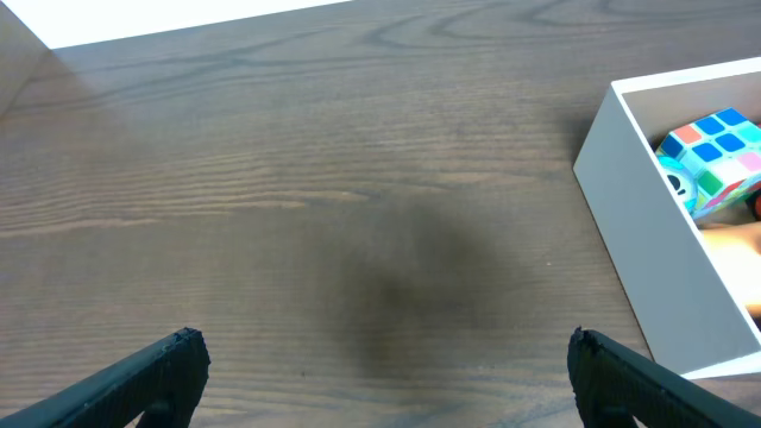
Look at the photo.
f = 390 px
- Find the left/right offset of the round blue-and-grey toy relative to the tips of the gripper. I need it in mm. Roughly is fine.
= right: 211
- Whether the colourful puzzle cube at column 715, row 144 is to the gripper's right.
= Yep.
- how far away is the round blue-and-grey toy from the camera in this shot
I need it in mm. Roughly is fine. Digits only.
= 270
- If we only count the gripper's forward direction, how far is the colourful puzzle cube at column 715, row 144 from the fingertips in mm? Roughly is fine. Digits only.
= 204
